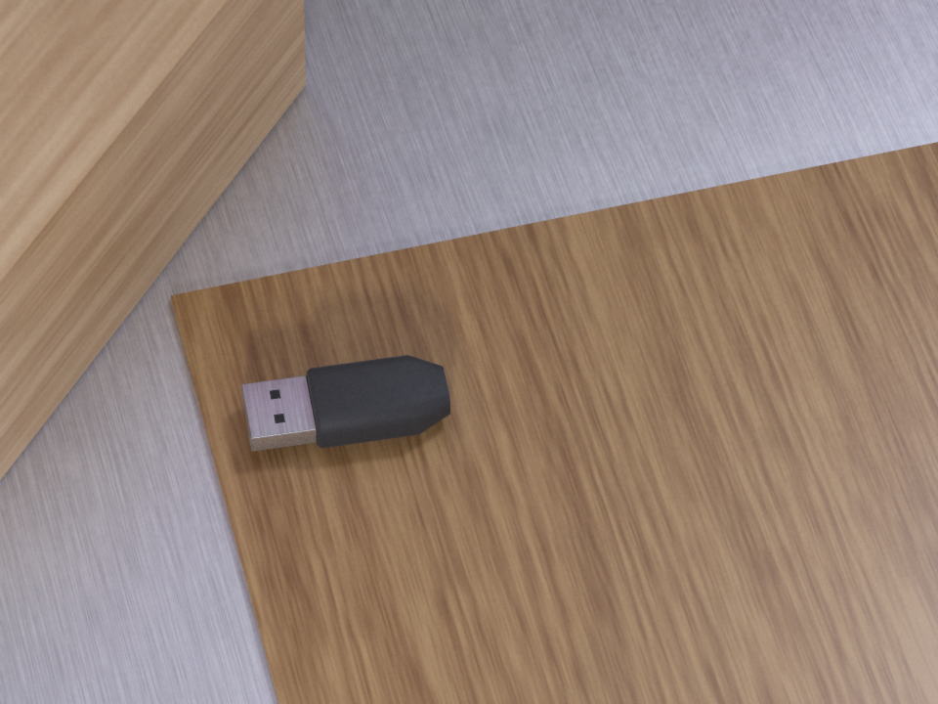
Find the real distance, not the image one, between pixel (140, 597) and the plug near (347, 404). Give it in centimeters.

About 5.1 cm

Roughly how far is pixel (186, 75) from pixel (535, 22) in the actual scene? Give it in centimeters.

About 9.5 cm

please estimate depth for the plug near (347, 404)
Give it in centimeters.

About 57.7 cm

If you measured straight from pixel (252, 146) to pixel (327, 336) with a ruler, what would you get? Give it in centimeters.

About 4.6 cm

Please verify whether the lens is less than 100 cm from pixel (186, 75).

Yes

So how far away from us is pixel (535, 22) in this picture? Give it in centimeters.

About 64.4 cm

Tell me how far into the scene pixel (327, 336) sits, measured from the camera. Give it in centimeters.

About 59.7 cm

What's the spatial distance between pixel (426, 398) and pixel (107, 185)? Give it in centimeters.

About 6.8 cm

